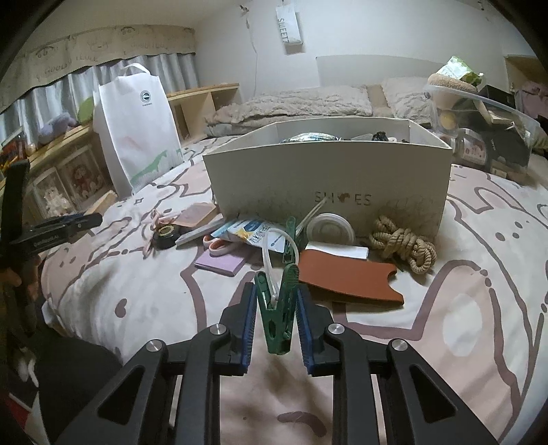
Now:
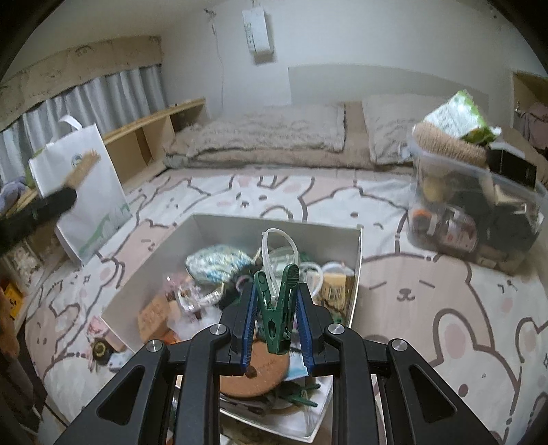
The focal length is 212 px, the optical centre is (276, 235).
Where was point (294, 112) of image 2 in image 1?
[326, 90]
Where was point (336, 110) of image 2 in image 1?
[361, 90]
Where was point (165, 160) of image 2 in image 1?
[206, 130]
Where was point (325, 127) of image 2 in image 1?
[355, 99]
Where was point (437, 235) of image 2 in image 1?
[458, 152]
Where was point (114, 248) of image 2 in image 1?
[170, 178]
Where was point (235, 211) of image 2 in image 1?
hidden
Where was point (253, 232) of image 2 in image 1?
[331, 130]
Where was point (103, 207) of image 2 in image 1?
[162, 144]
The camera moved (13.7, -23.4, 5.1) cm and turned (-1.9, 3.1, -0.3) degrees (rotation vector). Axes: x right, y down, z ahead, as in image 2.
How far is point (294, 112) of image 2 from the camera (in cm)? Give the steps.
Same point in image 1: (326, 90)
Lens distortion: too large to triangulate
Depth ≈ 82.5 cm
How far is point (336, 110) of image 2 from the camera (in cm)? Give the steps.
Same point in image 1: (361, 90)
Lens distortion: too large to triangulate
Depth ≈ 81.9 cm
